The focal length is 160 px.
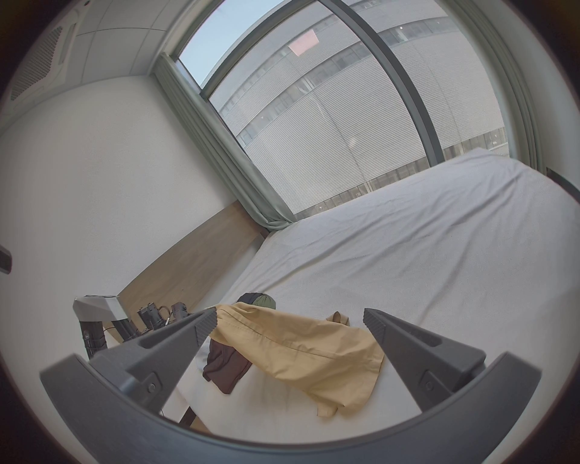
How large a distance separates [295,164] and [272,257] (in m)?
0.82

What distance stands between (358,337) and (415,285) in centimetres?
22.4

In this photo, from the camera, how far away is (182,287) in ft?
2.80

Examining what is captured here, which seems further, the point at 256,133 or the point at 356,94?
the point at 256,133

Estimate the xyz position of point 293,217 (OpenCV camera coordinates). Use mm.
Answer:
(32, -140, 1521)

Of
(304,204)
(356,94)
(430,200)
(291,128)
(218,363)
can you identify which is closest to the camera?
(218,363)

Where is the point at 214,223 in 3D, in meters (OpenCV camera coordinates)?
(-0.620, -0.068, 1.205)

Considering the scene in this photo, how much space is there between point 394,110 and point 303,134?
0.72 meters

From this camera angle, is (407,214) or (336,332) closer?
(336,332)

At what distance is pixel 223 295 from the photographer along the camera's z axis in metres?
1.09

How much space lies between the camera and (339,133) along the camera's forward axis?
1.05 metres

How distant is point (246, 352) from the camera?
0.30 meters

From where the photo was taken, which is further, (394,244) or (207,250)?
(207,250)

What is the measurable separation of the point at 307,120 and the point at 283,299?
49.57 inches

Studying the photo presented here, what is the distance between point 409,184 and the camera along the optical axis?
0.81 m

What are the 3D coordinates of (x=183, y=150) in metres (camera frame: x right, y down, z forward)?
(-1.004, -0.764, 1.201)

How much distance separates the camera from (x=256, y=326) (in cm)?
35.3

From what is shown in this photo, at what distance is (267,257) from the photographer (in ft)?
3.71

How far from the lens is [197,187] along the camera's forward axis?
4.020 feet

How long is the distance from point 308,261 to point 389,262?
387 millimetres

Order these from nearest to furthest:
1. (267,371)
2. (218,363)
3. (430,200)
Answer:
(267,371) < (218,363) < (430,200)

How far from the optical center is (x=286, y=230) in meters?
1.41

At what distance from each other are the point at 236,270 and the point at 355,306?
105.3 cm
